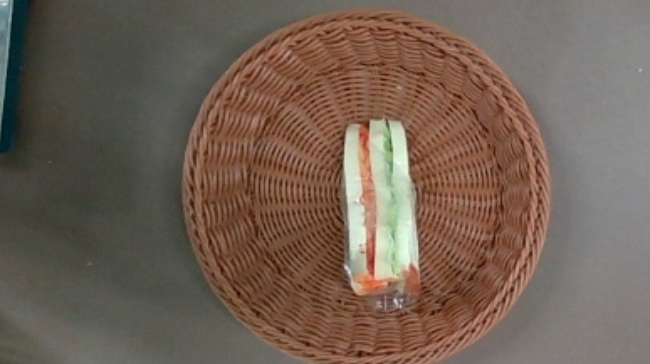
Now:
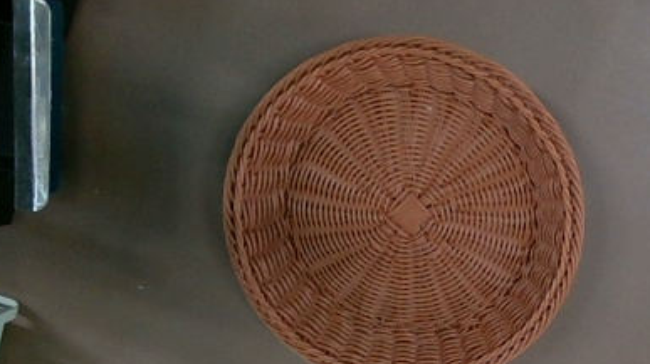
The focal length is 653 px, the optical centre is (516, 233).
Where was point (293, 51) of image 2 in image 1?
[264, 26]
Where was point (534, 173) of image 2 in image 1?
[502, 156]
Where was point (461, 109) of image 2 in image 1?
[430, 90]
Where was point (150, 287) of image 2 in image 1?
[100, 263]
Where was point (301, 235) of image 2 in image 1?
[262, 212]
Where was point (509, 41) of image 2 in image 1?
[481, 26]
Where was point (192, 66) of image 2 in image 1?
[160, 36]
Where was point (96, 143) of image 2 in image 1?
[54, 110]
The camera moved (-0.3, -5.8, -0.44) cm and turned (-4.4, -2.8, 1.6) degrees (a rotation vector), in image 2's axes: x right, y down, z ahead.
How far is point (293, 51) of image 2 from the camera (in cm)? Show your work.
Match in image 1: (264, 26)
Lens distortion: small
Corrected for the turn = (264, 26) rotated by (4.4, 2.8, -1.6) degrees = (287, -20)
Parallax in y = -20 - 51 = -71 px
Pixels from centre = -20 - 233 = -253 px
Depth = (focal length · move down - pixels from centre · move ahead) / parallax = (653 · (-5.8) - (-253) · (-0.44)) / (-71) = (-3787.4 - 111.32) / (-71) = -3898.72 / (-71) = 54.9 cm
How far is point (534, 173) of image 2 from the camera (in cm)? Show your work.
Match in image 1: (502, 156)
Lens distortion: small
Corrected for the turn = (502, 156) rotated by (4.4, 2.8, -1.6) degrees = (531, 105)
Parallax in y = 105 - 173 = -68 px
Pixels from centre = 105 - 233 = -128 px
Depth = (focal length · move down - pixels from centre · move ahead) / parallax = (653 · (-5.8) - (-128) · (-0.44)) / (-68) = (-3787.4 - 56.32) / (-68) = -3843.72 / (-68) = 56.5 cm
